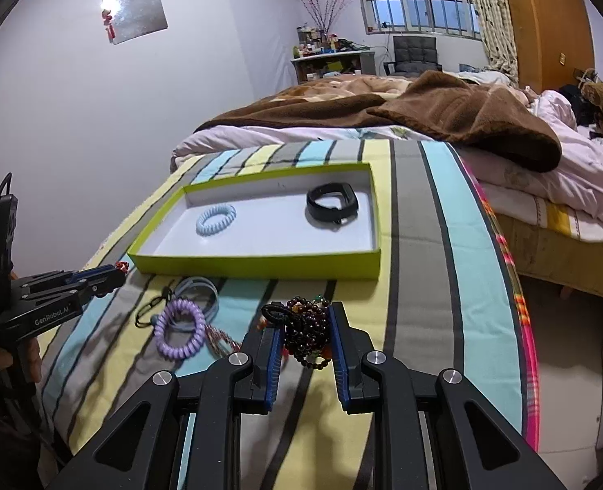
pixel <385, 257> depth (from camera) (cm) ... 21.6
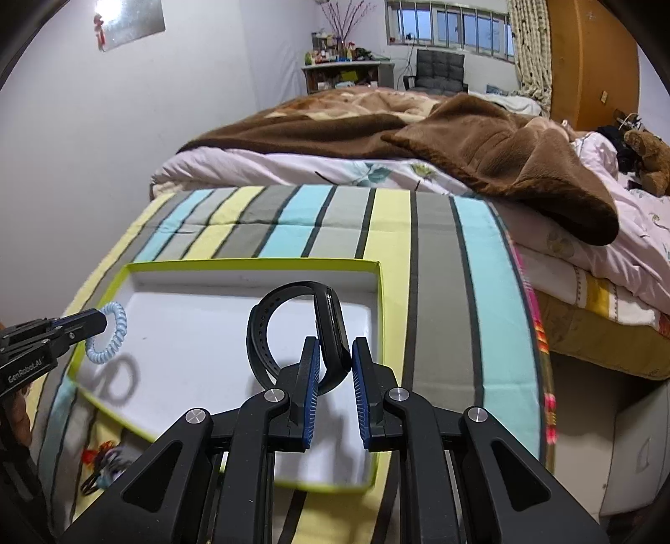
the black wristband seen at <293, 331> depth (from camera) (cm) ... 19.1
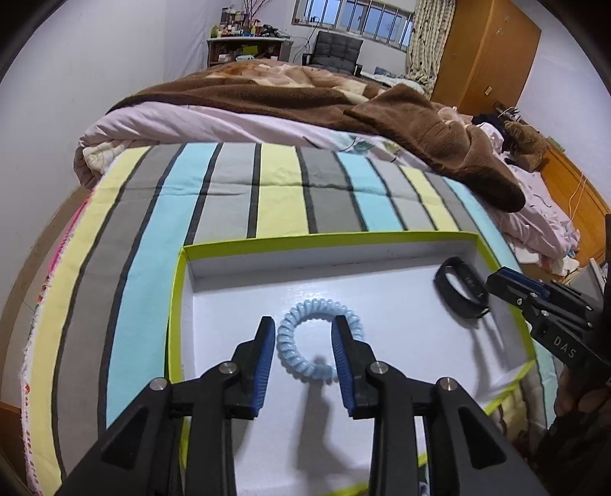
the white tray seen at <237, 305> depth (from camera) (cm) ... 15.0
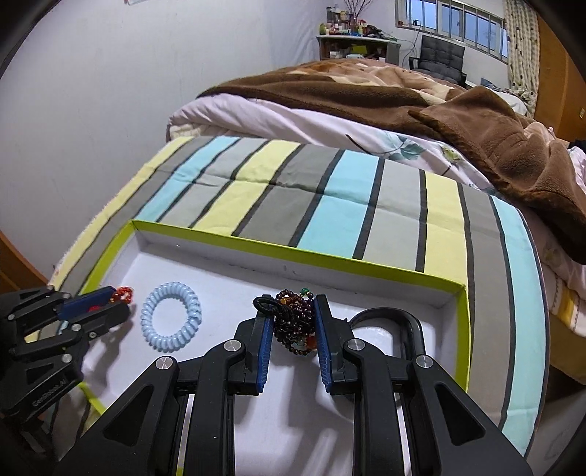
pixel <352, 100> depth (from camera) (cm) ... 48.4
